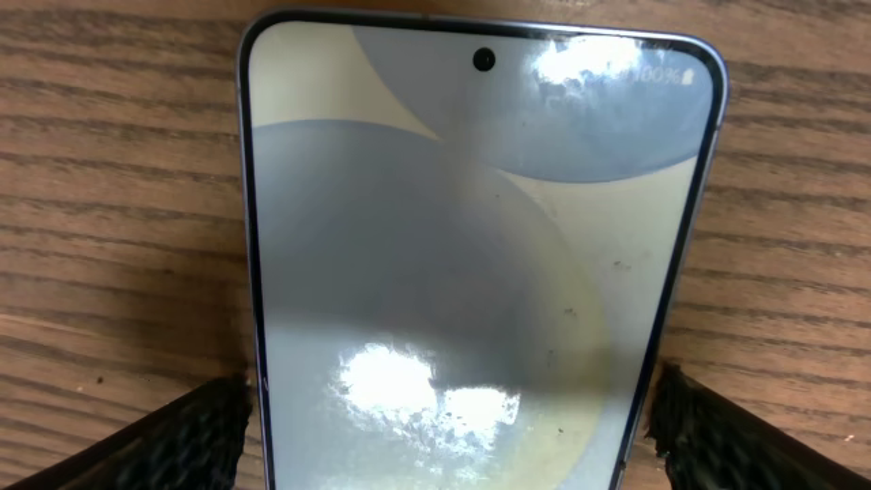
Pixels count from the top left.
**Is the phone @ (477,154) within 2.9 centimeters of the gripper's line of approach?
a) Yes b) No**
b)

